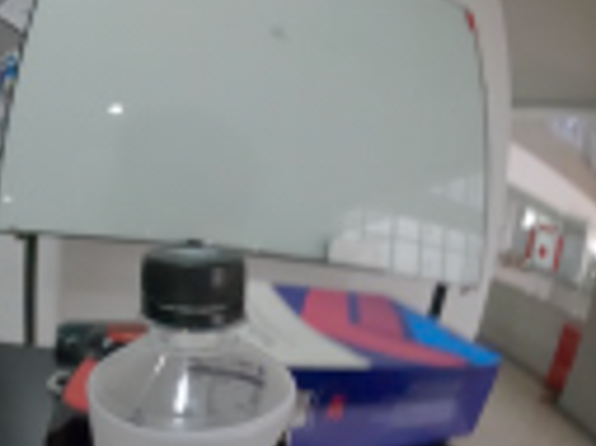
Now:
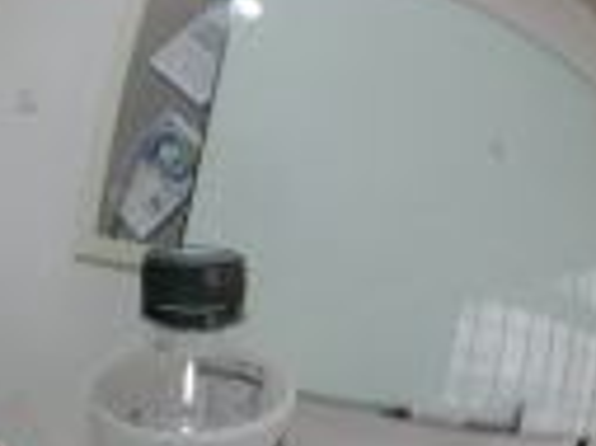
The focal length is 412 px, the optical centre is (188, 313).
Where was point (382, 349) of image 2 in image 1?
[172, 196]
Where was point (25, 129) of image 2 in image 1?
out of view
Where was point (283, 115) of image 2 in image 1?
[81, 32]
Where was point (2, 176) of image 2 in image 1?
out of view
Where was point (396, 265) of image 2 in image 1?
[176, 129]
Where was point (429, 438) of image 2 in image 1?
hidden
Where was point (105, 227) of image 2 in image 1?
out of view
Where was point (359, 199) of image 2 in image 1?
[141, 84]
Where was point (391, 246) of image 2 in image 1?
[171, 115]
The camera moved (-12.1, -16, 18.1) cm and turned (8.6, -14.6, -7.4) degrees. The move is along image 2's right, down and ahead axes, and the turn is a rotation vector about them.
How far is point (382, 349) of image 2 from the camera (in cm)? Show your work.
Same point in image 1: (172, 196)
Lens distortion: too large to triangulate
Estimated depth ≈ 61.1 cm
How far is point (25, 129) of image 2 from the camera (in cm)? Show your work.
Same point in image 1: out of view, so can't triangulate
Estimated depth ≈ 109.3 cm
